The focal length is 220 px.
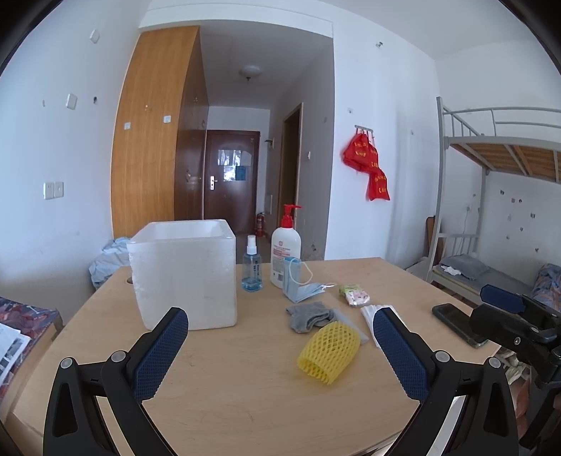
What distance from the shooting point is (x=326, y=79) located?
1.731 metres

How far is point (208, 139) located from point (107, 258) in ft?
10.599

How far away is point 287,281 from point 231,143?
399.4 cm

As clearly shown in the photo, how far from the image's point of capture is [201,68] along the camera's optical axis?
6.475 feet

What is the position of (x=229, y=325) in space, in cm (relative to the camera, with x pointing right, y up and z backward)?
(-8.9, -16.7, -34.7)

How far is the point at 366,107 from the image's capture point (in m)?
1.718

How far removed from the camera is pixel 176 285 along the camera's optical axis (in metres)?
0.301

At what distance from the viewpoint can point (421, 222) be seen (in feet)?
7.114

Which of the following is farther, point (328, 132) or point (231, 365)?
point (328, 132)

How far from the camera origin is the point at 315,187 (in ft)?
6.800

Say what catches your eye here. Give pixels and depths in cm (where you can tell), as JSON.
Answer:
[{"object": "yellow foam net sleeve", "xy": [329, 352]}, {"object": "pump bottle", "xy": [286, 250], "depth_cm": 48.9}, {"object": "small tissue pack", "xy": [355, 295], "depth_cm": 44.3}, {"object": "grey sock", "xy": [309, 317], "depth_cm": 36.0}, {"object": "bunk bed", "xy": [508, 156]}, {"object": "black phone", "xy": [457, 323], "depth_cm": 31.8}]

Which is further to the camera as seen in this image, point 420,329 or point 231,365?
point 420,329

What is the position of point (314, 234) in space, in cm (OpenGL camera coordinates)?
(32.7, -6.2, -209.3)

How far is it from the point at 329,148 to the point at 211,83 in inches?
90.06

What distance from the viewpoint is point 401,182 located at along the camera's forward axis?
1978mm

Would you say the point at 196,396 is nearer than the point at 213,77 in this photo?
Yes

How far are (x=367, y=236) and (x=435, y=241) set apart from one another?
2.267ft

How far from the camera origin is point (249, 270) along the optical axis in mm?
486
